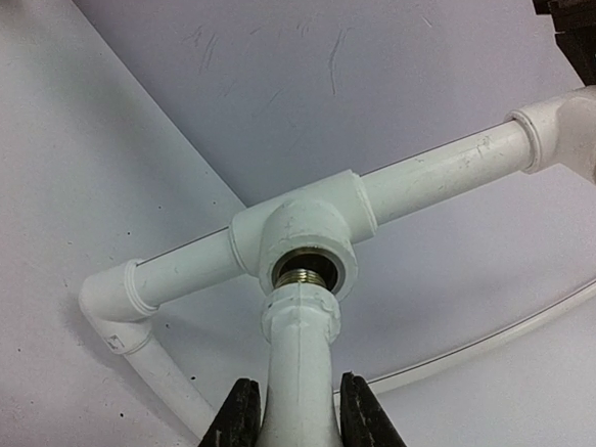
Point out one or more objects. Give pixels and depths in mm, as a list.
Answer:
- bottom T-fitting [296,221]: 134 mm
- white faucet [301,381]: 85 mm

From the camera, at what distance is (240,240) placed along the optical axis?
155mm

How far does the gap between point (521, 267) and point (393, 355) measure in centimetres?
30.4

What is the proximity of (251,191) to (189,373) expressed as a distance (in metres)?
0.44

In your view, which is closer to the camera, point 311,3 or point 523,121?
point 523,121

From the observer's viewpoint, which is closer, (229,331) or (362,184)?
(362,184)

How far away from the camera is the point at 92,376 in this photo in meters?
0.20

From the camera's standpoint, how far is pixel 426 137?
2.293ft

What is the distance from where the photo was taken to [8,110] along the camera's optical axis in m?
0.20

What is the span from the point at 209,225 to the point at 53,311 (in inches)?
12.51

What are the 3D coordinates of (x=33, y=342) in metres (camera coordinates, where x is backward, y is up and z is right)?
(-0.168, -0.075, -0.164)

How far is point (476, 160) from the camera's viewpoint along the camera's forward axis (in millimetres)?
149

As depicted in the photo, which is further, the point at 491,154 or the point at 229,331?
the point at 229,331

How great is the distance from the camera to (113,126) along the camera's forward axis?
35.7 cm

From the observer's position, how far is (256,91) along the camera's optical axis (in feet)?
1.77

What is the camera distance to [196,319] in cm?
36.8

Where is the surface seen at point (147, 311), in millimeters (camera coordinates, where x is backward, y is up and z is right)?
(-177, -48, -82)

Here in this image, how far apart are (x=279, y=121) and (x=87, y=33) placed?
1.136ft
